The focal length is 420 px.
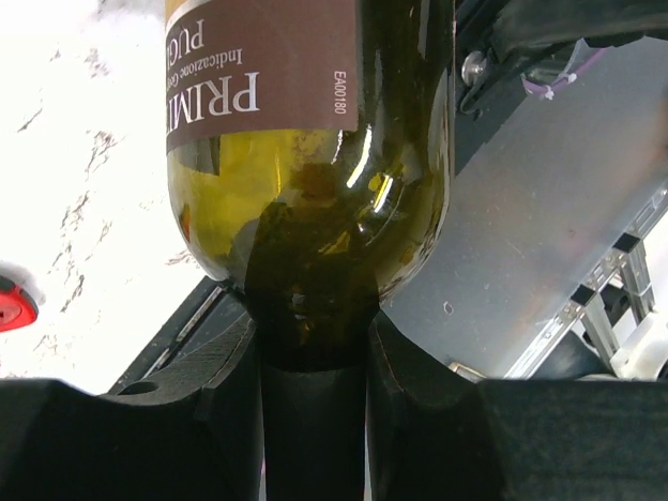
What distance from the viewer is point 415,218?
0.329ft

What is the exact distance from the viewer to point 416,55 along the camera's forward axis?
0.299 ft

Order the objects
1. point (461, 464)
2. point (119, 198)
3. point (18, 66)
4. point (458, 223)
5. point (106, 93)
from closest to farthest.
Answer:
point (461, 464), point (18, 66), point (106, 93), point (119, 198), point (458, 223)

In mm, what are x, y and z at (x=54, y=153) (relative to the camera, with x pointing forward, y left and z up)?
(245, 164, 57)

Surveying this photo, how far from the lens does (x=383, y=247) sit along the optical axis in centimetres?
9.8

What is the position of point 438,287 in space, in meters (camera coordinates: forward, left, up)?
(0.483, -0.121, -0.043)

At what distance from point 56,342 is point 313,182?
0.29 metres

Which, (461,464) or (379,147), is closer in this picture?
(461,464)

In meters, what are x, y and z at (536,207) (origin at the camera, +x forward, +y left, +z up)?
(0.518, -0.252, 0.054)

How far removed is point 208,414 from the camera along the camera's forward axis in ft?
0.23

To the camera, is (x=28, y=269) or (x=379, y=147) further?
(x=28, y=269)

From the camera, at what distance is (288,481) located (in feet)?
0.36

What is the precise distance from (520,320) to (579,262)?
5.27 inches

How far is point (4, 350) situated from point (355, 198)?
0.985ft

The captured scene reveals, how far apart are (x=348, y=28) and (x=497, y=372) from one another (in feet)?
2.19

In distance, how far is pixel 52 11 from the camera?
21.9cm

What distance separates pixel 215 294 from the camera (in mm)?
344

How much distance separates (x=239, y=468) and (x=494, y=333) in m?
0.57

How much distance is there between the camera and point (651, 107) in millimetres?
553

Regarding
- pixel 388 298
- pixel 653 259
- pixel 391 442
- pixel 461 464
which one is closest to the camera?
pixel 461 464

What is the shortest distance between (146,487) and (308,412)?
55mm

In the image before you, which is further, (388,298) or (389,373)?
(388,298)

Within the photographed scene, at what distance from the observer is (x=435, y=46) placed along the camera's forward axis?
9.7 cm
